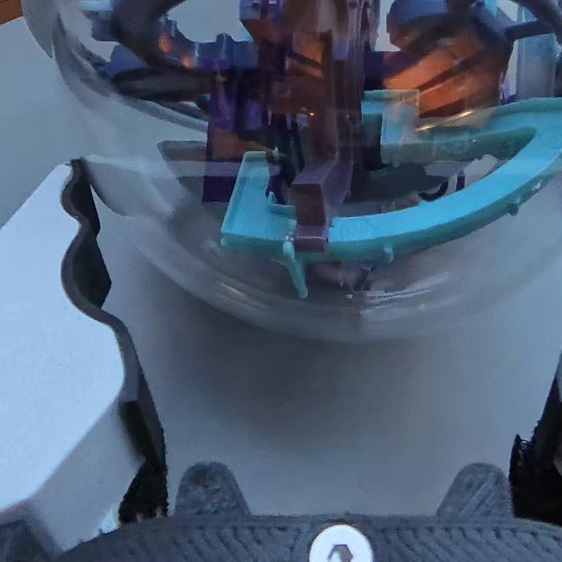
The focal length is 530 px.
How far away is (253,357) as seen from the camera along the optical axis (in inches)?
7.44

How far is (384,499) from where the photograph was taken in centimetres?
16.7

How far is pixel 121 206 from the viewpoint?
134 mm

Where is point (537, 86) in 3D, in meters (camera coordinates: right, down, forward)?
(0.052, -0.039, 0.095)

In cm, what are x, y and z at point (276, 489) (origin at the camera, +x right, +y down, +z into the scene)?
(0.1, 5.7, 16.8)

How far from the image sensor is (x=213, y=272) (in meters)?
0.135

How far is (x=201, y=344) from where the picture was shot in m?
0.191

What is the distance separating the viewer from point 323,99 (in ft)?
0.327

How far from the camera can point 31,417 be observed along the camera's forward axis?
7.7cm

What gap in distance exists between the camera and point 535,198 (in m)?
0.109

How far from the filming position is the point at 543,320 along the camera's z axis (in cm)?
20.1
